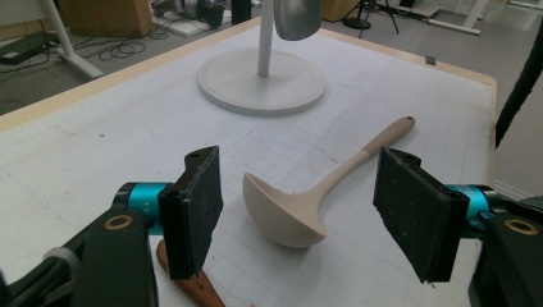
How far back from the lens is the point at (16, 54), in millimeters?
1580 mm

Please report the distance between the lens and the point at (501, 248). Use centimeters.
5.5 cm

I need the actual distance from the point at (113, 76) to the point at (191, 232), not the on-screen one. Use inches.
18.2 in

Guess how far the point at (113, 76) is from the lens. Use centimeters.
44.3 cm

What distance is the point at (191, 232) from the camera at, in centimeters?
7.1 cm

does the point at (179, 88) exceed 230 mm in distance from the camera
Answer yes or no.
yes

